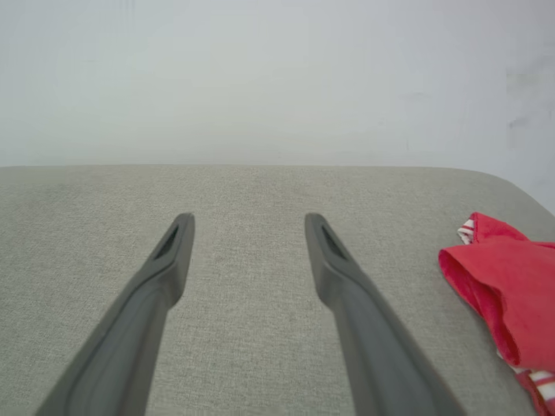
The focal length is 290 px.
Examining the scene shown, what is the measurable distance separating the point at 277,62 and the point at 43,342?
1.798 feet

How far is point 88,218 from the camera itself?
1.145 ft

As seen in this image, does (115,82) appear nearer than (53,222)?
No

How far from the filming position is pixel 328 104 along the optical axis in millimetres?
584

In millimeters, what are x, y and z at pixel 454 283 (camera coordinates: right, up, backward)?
(162, -70, -278)

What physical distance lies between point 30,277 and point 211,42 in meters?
0.486

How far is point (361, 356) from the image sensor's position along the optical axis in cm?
7.0

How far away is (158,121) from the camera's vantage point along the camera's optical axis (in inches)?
24.29

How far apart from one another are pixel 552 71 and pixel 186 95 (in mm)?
693

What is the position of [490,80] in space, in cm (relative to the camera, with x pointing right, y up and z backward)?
(39.2, 23.7, -55.0)

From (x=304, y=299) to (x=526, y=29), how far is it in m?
0.607

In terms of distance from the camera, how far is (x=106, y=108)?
60.4cm

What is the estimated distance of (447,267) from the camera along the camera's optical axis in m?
0.288

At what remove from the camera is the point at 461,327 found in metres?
0.249

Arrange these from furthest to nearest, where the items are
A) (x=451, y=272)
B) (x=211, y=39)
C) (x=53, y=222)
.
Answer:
(x=211, y=39) > (x=53, y=222) > (x=451, y=272)

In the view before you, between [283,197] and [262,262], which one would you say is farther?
[283,197]

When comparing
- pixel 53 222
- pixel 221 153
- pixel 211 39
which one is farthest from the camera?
pixel 221 153

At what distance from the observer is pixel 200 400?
0.197 metres

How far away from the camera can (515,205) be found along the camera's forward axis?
1.333 ft

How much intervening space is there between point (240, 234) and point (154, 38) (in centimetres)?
45.5

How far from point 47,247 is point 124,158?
0.424 m

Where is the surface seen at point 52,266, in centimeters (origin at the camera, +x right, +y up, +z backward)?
(-24.4, -6.4, -28.2)
